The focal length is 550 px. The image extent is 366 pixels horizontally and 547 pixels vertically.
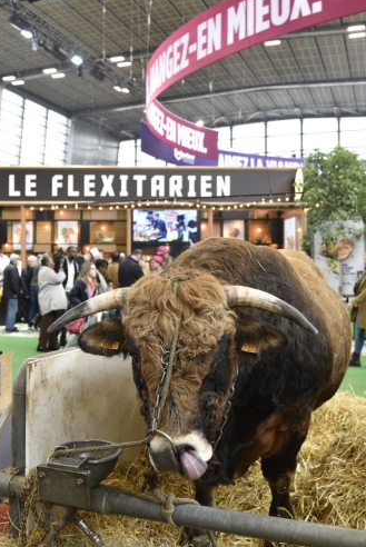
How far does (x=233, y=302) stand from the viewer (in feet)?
7.18

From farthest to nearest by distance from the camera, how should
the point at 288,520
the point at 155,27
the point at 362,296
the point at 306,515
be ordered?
the point at 155,27 > the point at 362,296 > the point at 306,515 > the point at 288,520

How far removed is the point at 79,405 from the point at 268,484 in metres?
1.24

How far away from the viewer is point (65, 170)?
1499 cm

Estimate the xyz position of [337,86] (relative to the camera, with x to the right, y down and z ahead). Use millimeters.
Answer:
(6967, -8447, 24657)

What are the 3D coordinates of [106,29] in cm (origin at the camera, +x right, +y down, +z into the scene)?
(-271, -861, 1920)

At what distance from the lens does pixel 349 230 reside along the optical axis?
9.99 m

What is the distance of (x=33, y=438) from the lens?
99.8 inches

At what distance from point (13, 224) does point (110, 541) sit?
50.0 feet

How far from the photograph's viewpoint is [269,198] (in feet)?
47.4

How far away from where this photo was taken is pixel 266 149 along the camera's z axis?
29456 mm

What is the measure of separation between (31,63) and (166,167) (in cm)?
1093

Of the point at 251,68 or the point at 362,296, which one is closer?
the point at 362,296

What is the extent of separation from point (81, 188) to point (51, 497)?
1335cm

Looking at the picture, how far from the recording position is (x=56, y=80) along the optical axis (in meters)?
24.0

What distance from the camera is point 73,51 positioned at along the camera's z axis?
63.5 ft

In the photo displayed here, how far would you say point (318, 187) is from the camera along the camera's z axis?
34.7 ft

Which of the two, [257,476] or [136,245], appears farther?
[136,245]

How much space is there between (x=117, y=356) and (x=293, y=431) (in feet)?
3.93

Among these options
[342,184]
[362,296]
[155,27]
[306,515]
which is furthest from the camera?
[155,27]

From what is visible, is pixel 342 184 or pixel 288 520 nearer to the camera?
pixel 288 520

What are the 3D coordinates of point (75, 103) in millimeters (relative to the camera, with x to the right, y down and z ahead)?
(-5348, -8409, 27068)

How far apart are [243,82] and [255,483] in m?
23.3
